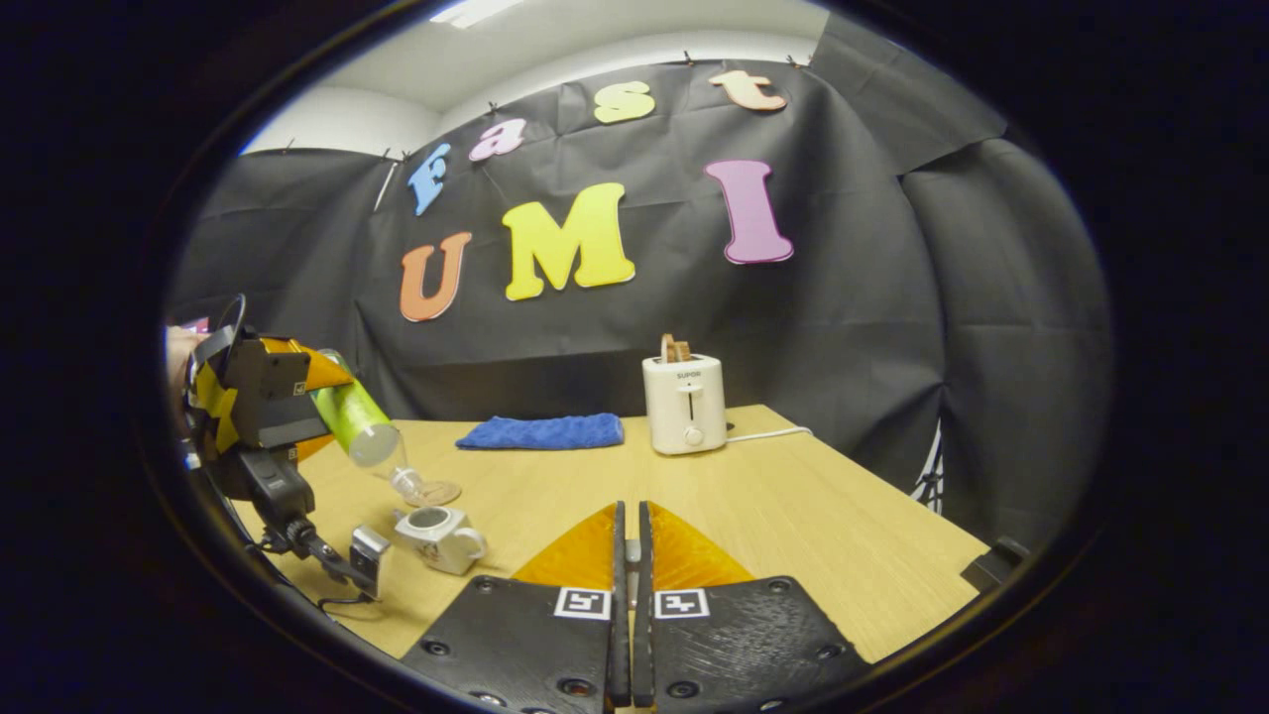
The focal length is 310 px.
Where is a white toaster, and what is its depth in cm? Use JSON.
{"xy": [680, 383], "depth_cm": 46.4}
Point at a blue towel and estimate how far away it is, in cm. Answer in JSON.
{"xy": [570, 432], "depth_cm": 60.2}
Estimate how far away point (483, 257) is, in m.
0.78
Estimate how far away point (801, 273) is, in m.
0.58
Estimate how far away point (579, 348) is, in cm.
72.9
